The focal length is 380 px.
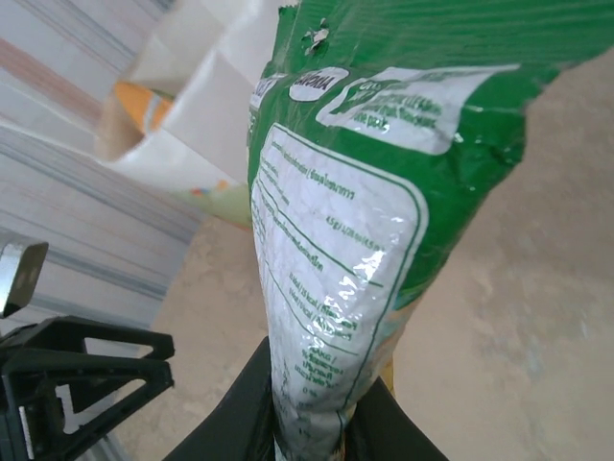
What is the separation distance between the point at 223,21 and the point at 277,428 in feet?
1.276

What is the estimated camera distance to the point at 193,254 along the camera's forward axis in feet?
2.113

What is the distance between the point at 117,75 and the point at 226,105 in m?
0.485

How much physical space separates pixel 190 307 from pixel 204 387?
13.4cm

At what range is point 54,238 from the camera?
0.579m

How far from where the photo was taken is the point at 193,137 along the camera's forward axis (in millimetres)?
230

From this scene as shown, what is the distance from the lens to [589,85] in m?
0.343

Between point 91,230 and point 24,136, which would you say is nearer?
point 24,136

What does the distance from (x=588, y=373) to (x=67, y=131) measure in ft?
2.254

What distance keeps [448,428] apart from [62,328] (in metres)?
0.293

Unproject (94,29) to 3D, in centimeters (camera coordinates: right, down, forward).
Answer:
(-32.4, -30.6, 57.8)

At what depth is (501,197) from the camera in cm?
35.0

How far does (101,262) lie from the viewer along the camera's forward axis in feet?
2.071

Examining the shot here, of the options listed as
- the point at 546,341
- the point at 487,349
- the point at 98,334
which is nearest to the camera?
the point at 98,334

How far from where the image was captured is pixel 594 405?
0.250m

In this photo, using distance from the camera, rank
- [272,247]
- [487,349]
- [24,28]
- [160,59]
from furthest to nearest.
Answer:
[24,28]
[160,59]
[487,349]
[272,247]

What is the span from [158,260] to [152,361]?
0.507 m

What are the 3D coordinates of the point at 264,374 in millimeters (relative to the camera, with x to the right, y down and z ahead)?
(-8, 29, 76)

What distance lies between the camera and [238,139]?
24.3 centimetres

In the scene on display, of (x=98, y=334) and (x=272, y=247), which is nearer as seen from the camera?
(x=272, y=247)

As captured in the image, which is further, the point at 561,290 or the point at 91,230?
the point at 91,230

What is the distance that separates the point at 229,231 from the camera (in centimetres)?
60.3

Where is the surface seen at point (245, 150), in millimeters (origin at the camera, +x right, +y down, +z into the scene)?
(-39, -51, 247)
